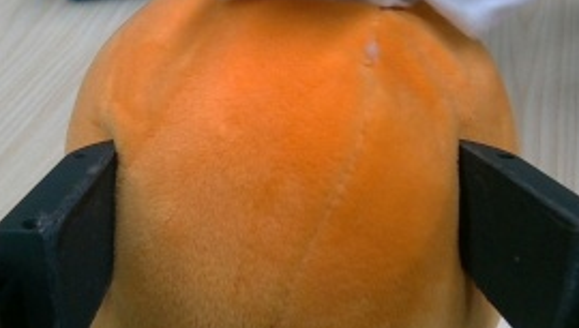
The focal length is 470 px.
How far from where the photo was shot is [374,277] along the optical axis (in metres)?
0.076

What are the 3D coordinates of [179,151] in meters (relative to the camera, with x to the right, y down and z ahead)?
(-0.019, -0.002, 0.078)

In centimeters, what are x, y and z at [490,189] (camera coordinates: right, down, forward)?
(3.4, 0.4, 8.3)

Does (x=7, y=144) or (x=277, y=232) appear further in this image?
(x=7, y=144)

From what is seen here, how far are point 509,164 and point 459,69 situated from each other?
21mm

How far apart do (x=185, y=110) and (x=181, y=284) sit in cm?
2.9

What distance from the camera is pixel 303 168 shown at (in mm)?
75

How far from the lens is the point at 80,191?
7.0 centimetres

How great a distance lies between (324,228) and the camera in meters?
0.074

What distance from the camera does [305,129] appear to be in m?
0.077

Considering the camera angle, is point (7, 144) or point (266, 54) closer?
point (266, 54)

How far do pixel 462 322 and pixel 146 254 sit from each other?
5.9 cm

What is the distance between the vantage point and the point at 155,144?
0.264 ft

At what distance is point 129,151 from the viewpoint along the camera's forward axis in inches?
3.25

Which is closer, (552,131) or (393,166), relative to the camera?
(393,166)

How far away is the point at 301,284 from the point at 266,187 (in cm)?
1.6

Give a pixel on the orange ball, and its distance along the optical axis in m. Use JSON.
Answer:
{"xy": [288, 202], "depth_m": 0.074}

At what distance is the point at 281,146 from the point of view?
2.99 inches
